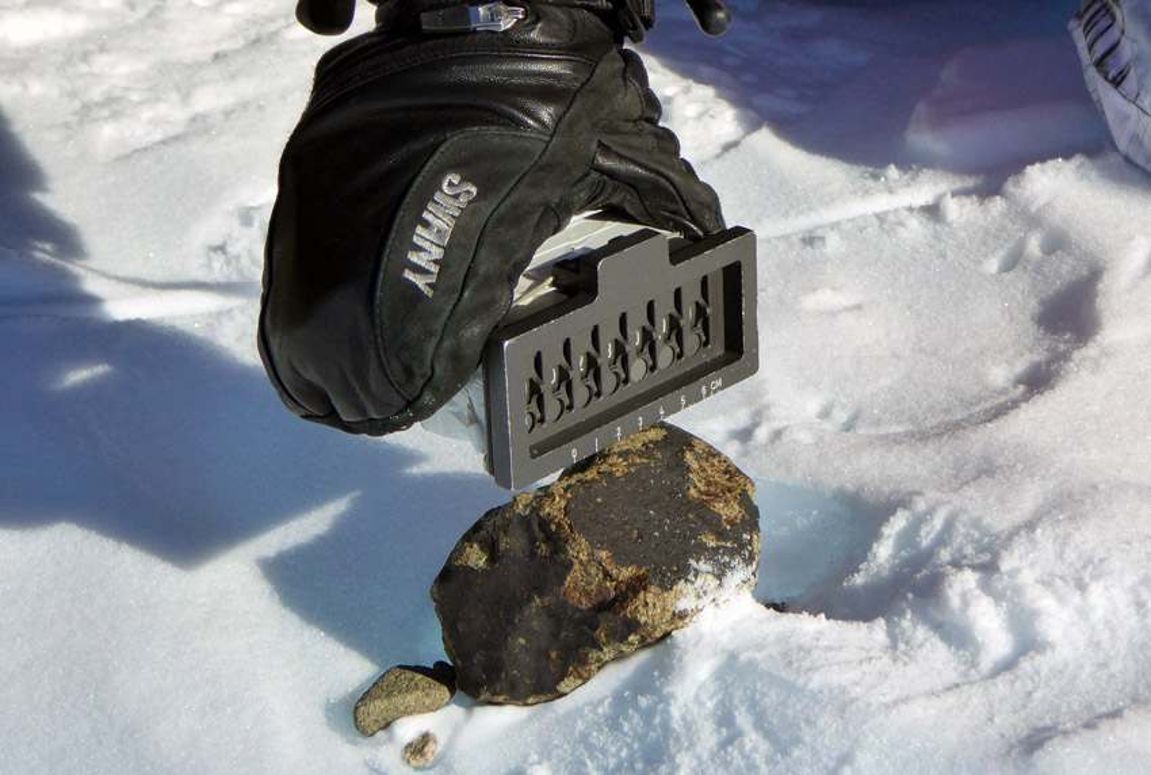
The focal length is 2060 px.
Prompt: If you measured the gray metal plate with a tape, what would you get along its longest side in centimetres? Number only.
Response: 12.8

Prompt: Give me the depth of the gray metal plate. [centimetres] Number only.
Response: 82.3

